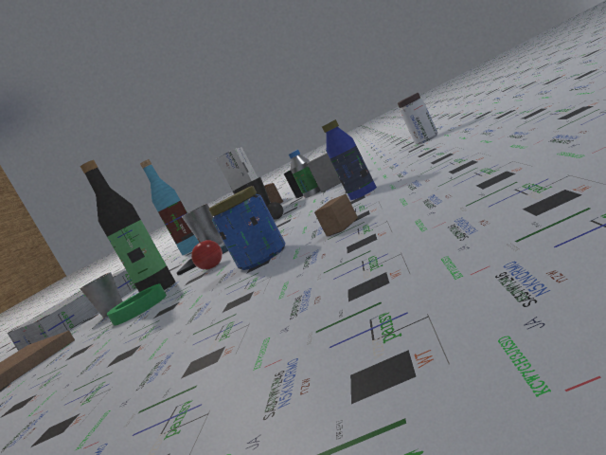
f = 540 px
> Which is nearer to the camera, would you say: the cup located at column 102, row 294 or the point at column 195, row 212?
cup located at column 102, row 294
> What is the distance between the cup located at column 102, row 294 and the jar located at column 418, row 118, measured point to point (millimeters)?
832
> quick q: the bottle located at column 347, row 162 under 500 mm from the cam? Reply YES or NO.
NO
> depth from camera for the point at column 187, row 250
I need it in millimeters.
1612
